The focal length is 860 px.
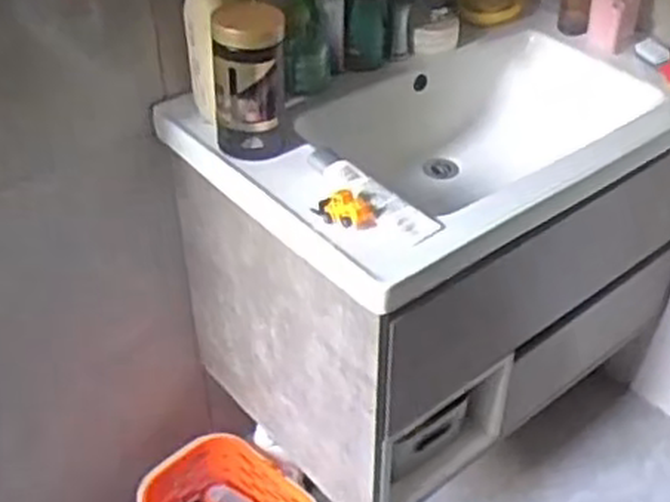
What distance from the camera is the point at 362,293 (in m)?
1.007

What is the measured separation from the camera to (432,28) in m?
1.396

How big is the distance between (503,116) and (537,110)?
62mm

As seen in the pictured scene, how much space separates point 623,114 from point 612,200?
27.8 centimetres

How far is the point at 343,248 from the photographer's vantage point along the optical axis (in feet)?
3.408

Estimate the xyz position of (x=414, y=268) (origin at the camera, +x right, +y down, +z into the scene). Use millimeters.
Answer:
(93, 21, 1006)

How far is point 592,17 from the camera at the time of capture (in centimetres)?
142.0

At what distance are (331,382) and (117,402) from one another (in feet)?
1.707

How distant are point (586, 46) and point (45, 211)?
917 millimetres

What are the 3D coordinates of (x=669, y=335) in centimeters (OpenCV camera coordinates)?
(68.1, 17.3, 169.7)

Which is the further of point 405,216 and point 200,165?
point 200,165

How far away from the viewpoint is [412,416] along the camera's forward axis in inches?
48.94

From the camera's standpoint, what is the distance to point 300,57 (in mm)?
1335

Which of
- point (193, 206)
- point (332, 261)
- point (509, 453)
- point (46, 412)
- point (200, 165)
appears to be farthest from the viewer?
point (509, 453)

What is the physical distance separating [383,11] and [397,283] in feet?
1.857

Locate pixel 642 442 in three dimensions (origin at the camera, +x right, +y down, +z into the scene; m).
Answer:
(0.655, 0.409, 1.782)

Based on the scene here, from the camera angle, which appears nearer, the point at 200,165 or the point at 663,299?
the point at 200,165

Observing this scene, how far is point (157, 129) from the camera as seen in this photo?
1296 mm

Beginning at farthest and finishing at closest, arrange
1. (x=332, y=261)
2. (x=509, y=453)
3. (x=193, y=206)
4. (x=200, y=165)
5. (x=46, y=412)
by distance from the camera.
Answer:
(x=509, y=453) → (x=46, y=412) → (x=193, y=206) → (x=200, y=165) → (x=332, y=261)

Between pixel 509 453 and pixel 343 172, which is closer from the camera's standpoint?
pixel 343 172

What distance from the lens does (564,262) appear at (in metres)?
1.273

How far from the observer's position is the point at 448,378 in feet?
4.098

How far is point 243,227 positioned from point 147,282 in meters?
0.334
